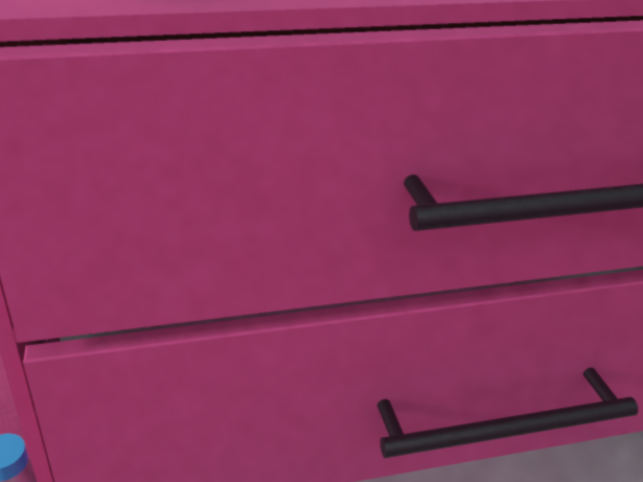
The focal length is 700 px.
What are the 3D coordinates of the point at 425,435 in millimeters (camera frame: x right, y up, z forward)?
(56, -105, 382)

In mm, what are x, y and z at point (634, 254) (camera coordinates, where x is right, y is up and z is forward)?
(170, -7, 386)

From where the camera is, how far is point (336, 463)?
1.401ft

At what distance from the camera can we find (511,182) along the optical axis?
338mm

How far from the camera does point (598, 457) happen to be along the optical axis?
2.124 feet

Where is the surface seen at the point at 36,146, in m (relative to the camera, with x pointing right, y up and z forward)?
(-0.111, 0.037, 0.273)

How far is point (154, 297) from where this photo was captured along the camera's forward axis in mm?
326

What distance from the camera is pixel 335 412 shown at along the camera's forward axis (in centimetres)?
40.1

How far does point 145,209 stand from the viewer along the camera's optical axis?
0.299m

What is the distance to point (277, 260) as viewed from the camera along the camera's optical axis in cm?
33.1

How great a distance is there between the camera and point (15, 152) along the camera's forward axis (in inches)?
10.70

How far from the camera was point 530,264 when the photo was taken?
14.63 inches
